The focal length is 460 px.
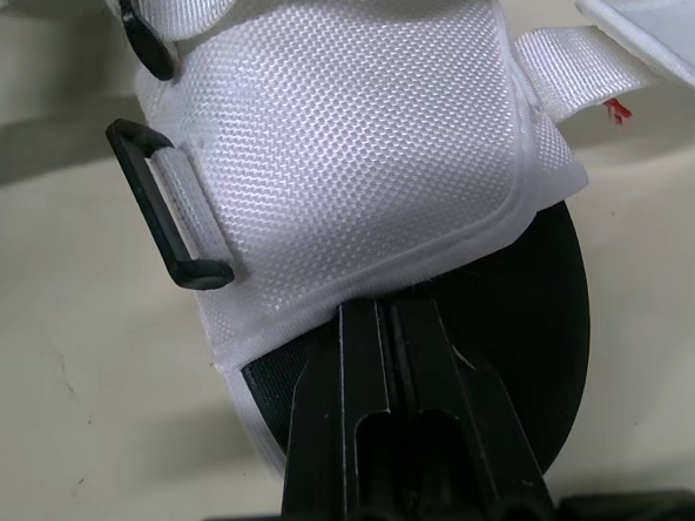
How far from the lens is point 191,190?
9.1 centimetres

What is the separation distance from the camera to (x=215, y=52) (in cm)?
9.3

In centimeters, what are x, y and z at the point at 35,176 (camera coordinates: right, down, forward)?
(-8.4, -2.3, 12.1)

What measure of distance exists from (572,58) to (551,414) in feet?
0.28

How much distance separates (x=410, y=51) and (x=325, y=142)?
0.093ft

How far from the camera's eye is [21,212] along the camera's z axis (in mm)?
116

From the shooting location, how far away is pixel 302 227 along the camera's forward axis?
88mm

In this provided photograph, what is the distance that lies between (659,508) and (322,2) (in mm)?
98

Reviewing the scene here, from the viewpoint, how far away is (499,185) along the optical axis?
0.303ft

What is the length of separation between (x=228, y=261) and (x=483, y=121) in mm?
60

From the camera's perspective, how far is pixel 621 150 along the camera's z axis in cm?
13.8

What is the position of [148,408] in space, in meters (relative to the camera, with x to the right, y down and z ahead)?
(-0.045, 0.034, 0.102)

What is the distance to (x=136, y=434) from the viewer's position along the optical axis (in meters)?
0.10

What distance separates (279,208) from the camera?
0.09m

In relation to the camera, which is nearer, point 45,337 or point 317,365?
point 317,365

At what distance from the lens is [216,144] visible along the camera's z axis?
0.09 meters

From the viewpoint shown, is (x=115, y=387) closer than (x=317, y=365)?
No

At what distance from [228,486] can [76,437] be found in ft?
0.12

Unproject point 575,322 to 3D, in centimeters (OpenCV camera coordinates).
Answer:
(4.9, 1.3, 9.7)

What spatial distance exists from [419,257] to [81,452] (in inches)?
3.34
